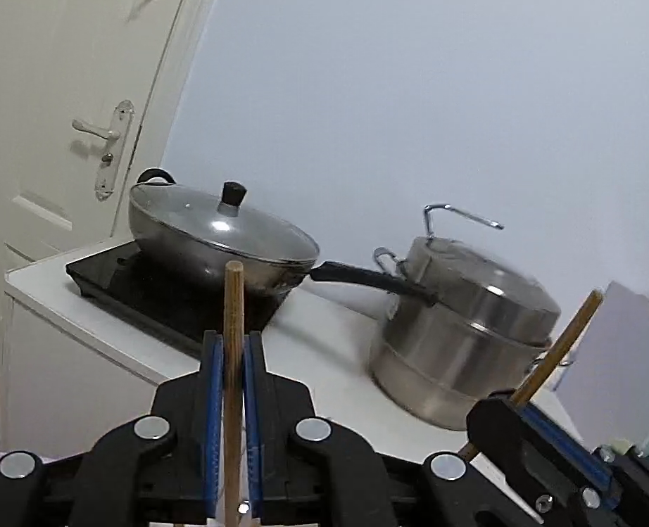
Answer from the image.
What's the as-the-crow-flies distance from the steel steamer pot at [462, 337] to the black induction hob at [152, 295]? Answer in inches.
Approx. 16.8 in
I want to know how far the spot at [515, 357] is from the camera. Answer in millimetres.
Approx. 570 mm
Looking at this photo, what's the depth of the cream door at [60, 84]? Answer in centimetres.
Approx. 90.1 cm
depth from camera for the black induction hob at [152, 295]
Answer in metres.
Approx. 0.560 m
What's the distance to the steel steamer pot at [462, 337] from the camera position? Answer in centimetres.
Approx. 57.1 cm
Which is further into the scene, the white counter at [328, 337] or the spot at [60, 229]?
The spot at [60, 229]
